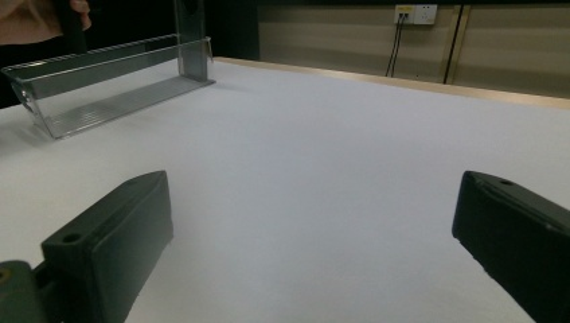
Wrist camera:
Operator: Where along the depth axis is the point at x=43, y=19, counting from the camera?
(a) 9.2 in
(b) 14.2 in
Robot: b
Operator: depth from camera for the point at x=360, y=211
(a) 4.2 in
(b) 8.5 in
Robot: b
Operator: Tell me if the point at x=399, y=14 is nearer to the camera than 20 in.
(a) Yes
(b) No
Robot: b
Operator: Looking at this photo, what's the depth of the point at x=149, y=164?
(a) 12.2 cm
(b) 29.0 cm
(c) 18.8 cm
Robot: b
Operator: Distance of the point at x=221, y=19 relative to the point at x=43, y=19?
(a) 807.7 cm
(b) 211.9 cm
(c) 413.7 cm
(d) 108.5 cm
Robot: d
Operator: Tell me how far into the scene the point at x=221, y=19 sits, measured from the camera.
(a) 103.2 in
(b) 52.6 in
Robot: b
